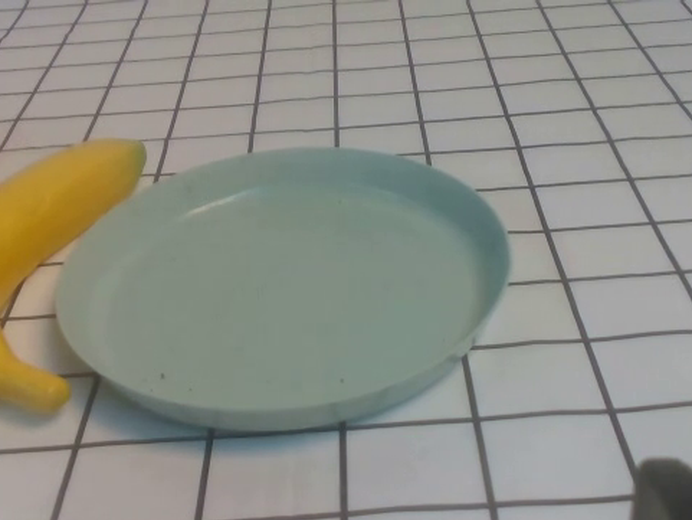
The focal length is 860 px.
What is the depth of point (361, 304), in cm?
36.2
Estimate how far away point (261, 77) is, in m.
0.540
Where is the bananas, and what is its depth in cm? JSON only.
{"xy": [13, 244], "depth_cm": 36.2}
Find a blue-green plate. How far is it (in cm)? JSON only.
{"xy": [276, 281], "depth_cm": 37.5}
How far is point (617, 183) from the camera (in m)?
0.436
